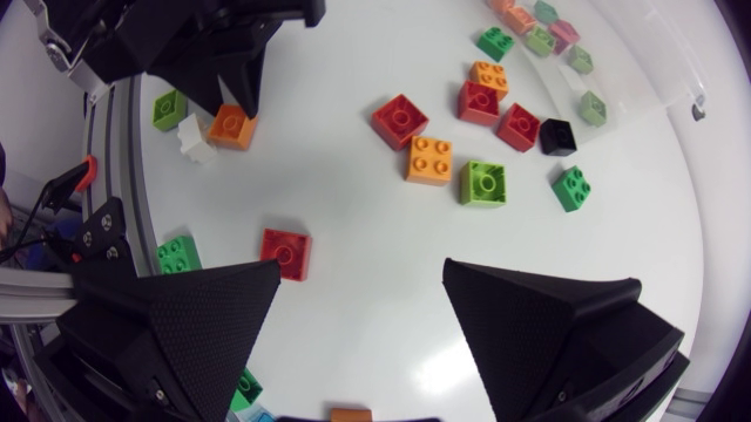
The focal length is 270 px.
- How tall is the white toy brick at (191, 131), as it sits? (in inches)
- I'd say 1.2 inches.
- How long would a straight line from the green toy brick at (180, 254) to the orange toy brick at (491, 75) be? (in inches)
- I get 12.3 inches.
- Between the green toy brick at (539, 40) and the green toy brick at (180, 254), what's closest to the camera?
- The closer one is the green toy brick at (180, 254).
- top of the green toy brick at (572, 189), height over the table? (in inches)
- Its top is 0.9 inches up.
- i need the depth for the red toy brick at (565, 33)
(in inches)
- About 6.7 inches.
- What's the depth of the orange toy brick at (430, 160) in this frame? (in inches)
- Estimated at 7.6 inches.
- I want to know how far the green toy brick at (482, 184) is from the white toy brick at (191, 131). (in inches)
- It comes to 9.4 inches.
